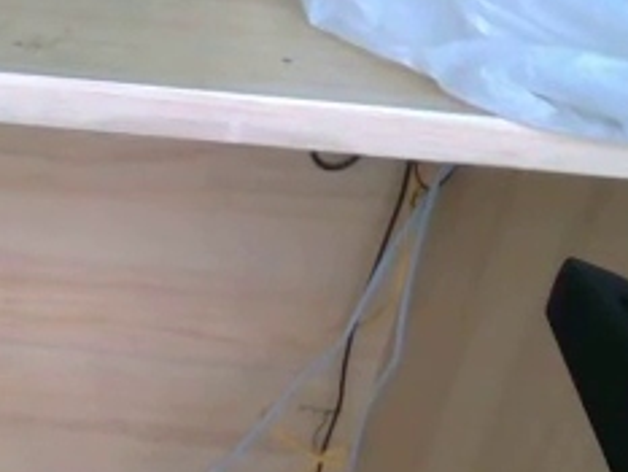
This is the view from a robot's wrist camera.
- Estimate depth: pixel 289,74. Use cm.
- 32.9 cm
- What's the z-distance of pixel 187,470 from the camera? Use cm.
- 96.4 cm
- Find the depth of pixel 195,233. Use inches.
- 31.9 in
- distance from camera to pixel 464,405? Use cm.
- 69.8 cm
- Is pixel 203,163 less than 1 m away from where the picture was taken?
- yes
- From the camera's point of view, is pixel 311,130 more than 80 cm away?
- no
